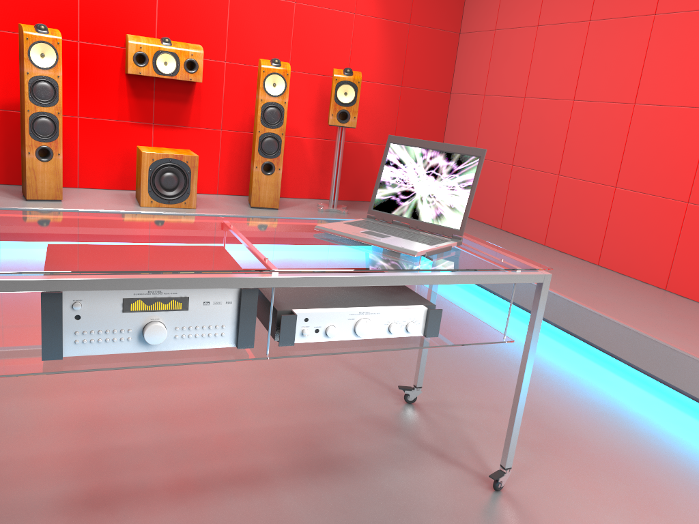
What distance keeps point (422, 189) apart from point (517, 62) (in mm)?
3157

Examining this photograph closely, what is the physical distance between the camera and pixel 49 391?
6.74 feet

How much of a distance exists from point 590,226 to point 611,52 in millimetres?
1077

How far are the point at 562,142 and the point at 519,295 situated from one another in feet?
4.50

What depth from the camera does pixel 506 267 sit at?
159 cm

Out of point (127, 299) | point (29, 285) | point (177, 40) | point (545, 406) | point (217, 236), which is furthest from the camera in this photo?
point (177, 40)

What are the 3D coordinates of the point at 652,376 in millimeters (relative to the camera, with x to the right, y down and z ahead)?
(1402, 528, 2796)

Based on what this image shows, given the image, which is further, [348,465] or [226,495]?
[348,465]

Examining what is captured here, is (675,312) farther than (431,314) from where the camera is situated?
Yes

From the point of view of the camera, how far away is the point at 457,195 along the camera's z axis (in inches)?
70.2

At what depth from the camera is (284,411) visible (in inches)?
82.9

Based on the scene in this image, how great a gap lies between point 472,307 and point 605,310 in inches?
32.2

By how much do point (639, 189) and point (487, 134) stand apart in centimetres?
156

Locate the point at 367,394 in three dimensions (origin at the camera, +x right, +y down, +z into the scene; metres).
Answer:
(0.07, 0.50, 2.31)

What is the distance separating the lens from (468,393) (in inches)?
95.1

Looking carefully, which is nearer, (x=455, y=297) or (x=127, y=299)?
(x=127, y=299)

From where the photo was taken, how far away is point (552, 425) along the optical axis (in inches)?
88.0

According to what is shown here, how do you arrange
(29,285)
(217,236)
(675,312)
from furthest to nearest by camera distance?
(675,312), (217,236), (29,285)

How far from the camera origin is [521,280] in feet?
5.26

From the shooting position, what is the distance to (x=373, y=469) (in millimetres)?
1831

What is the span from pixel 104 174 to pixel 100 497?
3284 mm

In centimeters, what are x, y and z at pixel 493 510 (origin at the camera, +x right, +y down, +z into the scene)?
(41, 70, 171)

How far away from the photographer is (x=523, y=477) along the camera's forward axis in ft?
6.17
